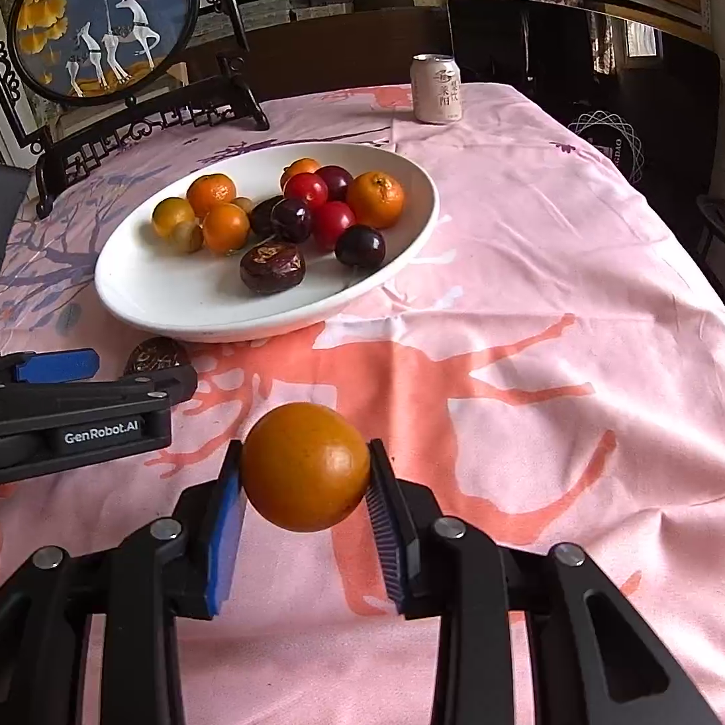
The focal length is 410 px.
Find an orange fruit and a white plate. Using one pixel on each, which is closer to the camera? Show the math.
Orange fruit: at (306, 465), depth: about 10.1 cm
White plate: at (156, 288), depth: about 28.0 cm
Compare the depths: 10.1 < 28.0
Answer: orange fruit
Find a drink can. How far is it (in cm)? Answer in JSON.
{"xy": [437, 89], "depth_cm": 41.0}
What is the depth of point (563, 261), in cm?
22.5
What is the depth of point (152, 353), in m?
0.22
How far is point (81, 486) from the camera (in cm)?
18.7
